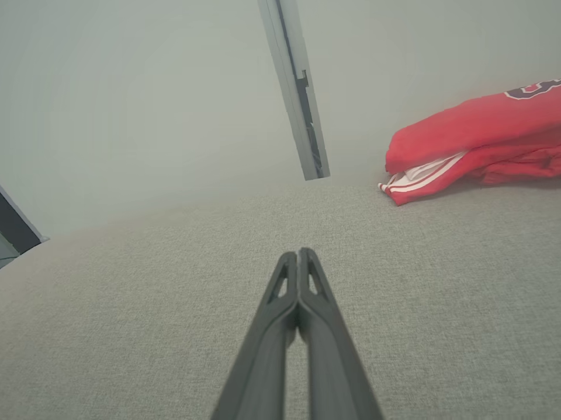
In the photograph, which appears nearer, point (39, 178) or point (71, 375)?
point (71, 375)

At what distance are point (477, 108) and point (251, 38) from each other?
502 mm

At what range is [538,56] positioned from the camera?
568mm

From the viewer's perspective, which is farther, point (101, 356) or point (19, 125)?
point (19, 125)

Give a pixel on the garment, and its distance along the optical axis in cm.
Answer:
(496, 137), 29.3 cm

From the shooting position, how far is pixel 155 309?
0.286 meters

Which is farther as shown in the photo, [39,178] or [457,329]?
[39,178]

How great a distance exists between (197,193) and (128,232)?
346 millimetres

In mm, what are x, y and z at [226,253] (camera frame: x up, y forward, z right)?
(-51, 336, -63)

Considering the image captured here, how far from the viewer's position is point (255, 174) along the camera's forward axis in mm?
795

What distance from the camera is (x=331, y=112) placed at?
0.701 metres

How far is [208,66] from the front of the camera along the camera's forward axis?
2.275 ft

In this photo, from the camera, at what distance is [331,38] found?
633 mm

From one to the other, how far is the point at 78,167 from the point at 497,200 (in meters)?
0.999

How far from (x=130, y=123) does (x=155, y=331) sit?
678 millimetres

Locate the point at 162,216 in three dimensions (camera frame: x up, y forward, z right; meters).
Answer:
(-0.012, 0.536, -0.215)

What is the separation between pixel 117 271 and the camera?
1.264ft

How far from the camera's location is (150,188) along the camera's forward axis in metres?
0.863
